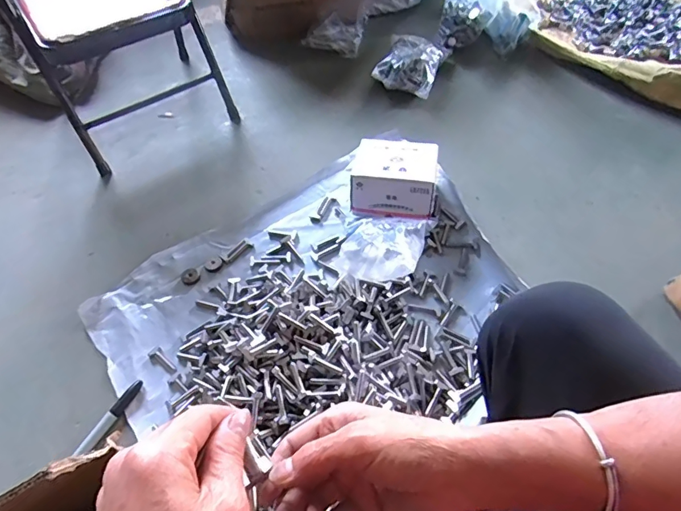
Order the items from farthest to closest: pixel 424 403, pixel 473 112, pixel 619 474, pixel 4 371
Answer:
pixel 473 112 > pixel 4 371 > pixel 424 403 > pixel 619 474

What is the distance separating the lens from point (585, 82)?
1046mm

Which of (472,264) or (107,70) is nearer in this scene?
(472,264)

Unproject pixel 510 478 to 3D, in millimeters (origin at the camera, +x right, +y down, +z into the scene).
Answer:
(96, 126, 257)

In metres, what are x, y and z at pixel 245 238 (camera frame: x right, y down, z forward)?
(-0.176, -0.031, 0.846)

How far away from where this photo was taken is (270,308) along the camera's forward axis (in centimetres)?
70.0

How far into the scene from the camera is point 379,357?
2.246 ft

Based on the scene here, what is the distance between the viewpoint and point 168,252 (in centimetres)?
82.6

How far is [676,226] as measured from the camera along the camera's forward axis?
86.9 cm

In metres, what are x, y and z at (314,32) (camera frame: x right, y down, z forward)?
(-0.068, -0.592, 1.212)

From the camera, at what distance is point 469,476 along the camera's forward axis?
10.02 inches

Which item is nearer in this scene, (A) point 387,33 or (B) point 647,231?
(B) point 647,231

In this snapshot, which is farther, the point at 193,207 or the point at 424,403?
the point at 193,207

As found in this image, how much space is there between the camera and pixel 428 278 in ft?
2.546

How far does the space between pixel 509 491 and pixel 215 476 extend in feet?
0.538

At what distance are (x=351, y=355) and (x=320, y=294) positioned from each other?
0.120 m

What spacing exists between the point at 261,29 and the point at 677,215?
1048mm

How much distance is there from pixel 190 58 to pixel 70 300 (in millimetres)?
693

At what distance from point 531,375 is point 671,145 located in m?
0.867

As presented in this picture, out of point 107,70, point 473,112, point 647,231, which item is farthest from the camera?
point 107,70

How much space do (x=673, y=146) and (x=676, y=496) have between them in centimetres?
92.2

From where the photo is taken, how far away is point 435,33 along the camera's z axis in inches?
45.80

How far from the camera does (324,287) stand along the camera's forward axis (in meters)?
0.749
